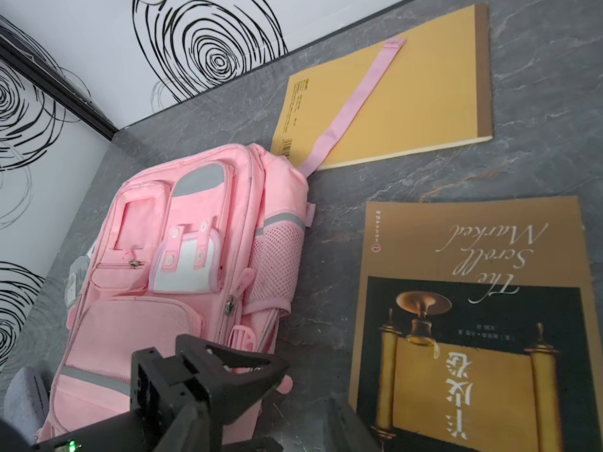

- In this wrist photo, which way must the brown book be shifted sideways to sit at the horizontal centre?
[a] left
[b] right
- a
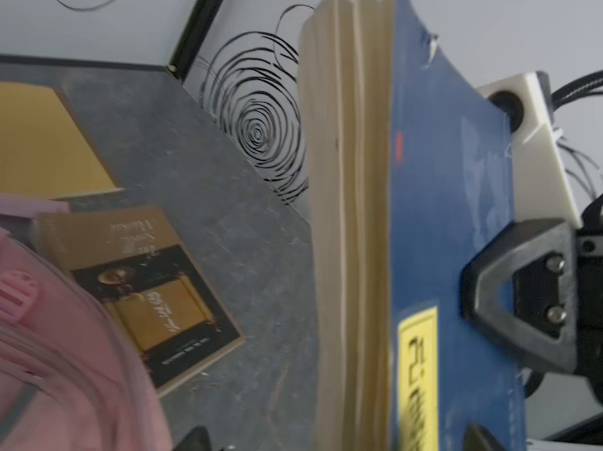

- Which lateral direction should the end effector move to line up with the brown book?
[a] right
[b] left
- b
